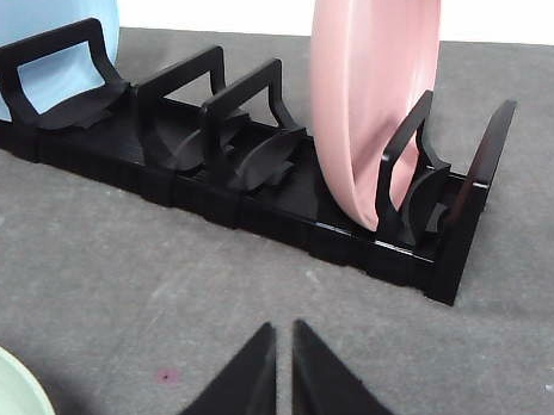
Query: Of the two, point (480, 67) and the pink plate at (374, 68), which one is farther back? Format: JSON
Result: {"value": "point (480, 67)"}
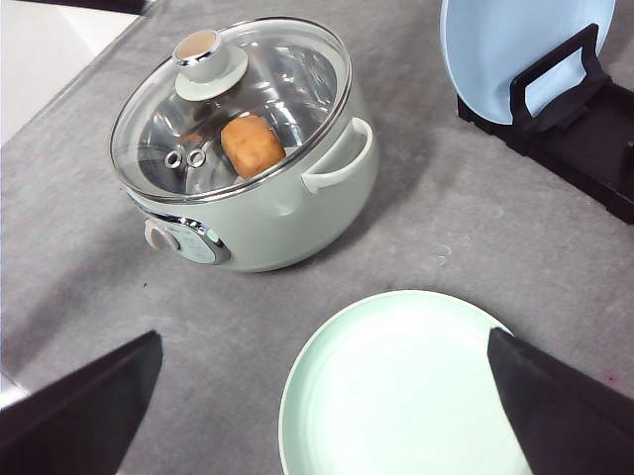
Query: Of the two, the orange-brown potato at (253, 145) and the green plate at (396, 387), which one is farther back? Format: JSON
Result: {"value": "orange-brown potato"}
